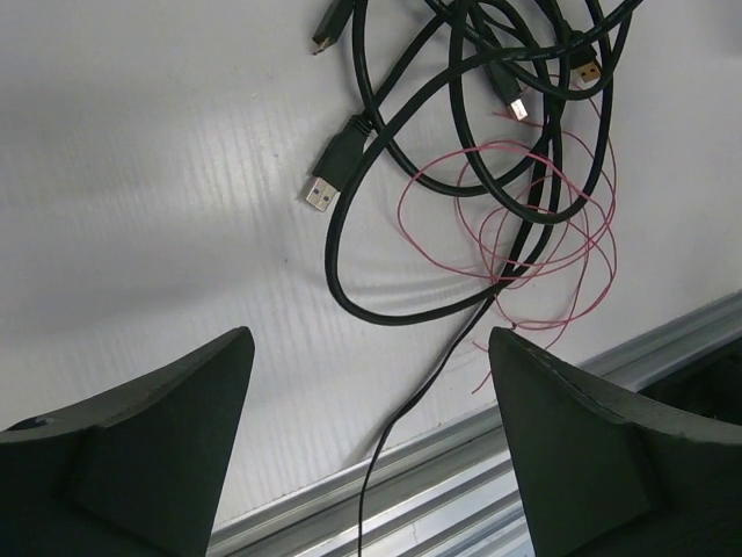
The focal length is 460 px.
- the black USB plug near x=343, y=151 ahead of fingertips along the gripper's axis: 10.4 centimeters
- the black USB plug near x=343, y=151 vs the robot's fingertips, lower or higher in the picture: higher
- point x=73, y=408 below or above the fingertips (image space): below
